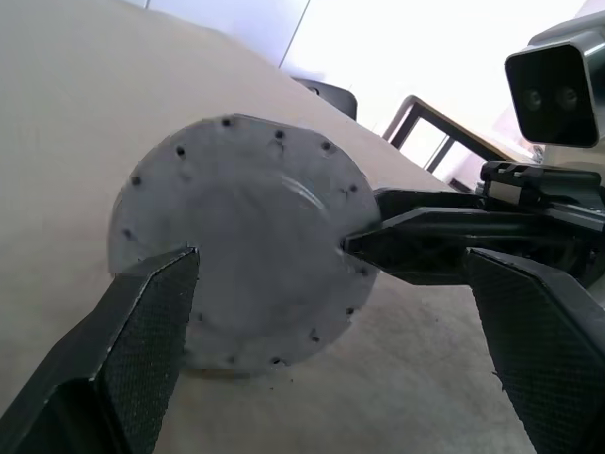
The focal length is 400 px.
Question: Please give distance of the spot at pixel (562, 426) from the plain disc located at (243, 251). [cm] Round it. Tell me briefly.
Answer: ~10 centimetres

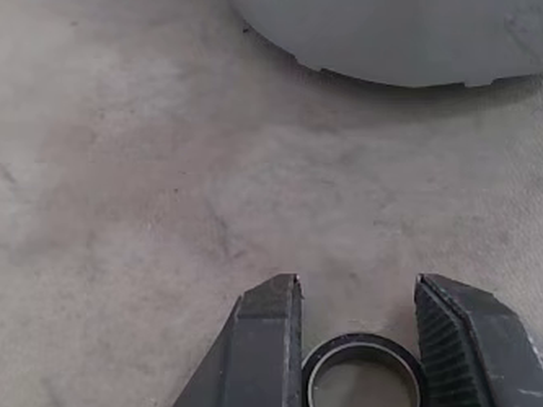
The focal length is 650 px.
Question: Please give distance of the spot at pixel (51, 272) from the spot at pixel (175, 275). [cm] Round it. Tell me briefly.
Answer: ~2 centimetres

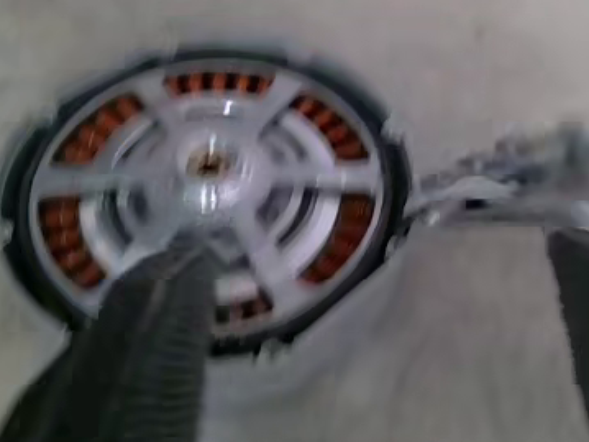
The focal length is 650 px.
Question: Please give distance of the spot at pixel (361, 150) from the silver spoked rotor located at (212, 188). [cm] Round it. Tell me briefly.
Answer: ~3 centimetres

